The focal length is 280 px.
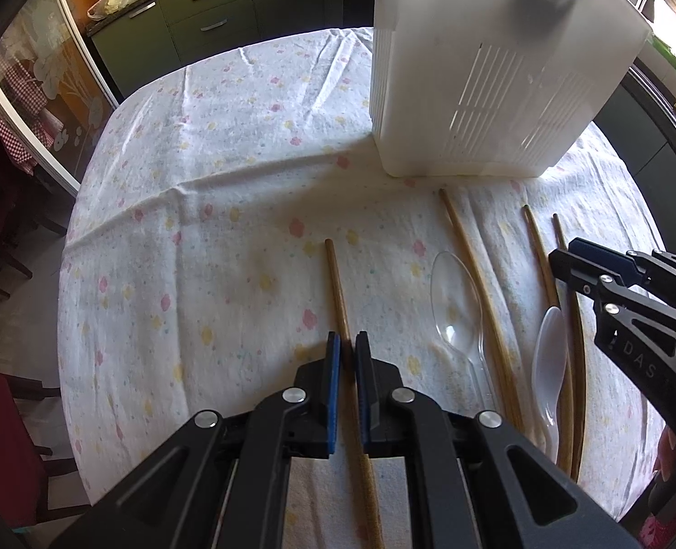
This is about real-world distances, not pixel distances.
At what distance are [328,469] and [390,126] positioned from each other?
0.553 feet

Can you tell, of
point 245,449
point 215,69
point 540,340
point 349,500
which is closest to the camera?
point 245,449

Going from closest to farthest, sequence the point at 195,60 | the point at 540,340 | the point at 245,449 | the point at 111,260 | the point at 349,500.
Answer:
1. the point at 245,449
2. the point at 349,500
3. the point at 540,340
4. the point at 111,260
5. the point at 195,60

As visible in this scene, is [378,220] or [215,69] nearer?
[378,220]

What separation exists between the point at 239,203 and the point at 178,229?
4.3 cm

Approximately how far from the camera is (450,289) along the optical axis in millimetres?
137

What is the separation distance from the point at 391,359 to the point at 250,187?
0.416 ft

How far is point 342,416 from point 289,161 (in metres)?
0.149

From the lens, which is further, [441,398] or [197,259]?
[197,259]

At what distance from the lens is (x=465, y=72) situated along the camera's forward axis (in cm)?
8.5

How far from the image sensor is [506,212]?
0.152 metres

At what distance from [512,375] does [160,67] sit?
1.851 metres

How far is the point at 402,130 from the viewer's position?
12.3 cm

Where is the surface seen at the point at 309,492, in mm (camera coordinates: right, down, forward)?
(-15, 105, 104)

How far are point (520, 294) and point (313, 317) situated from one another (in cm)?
11.6

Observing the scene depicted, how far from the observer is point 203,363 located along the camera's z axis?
0.414 ft

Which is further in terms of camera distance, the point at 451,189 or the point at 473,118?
the point at 451,189

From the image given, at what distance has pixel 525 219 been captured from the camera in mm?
151

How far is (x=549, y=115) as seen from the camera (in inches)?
3.98

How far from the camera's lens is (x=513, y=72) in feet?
0.263

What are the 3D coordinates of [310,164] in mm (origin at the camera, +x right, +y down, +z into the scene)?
(-18, -69, 165)

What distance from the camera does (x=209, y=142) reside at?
0.178m

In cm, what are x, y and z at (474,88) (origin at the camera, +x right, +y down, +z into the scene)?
(6.0, -8.3, 9.3)
